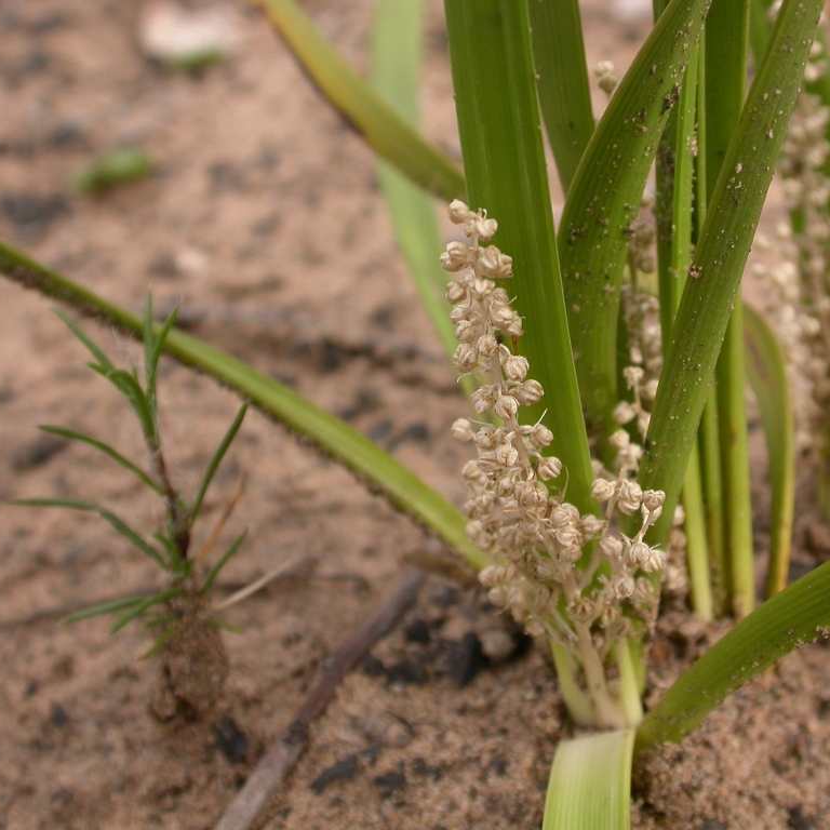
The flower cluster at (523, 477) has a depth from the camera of 16.8 centimeters.
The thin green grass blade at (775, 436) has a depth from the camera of 20.6 centimeters.
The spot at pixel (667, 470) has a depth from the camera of 17.4 centimeters.
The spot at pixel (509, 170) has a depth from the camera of 15.7 centimeters.
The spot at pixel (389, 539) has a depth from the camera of 24.5 centimeters.
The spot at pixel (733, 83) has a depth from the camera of 17.4 centimeters.
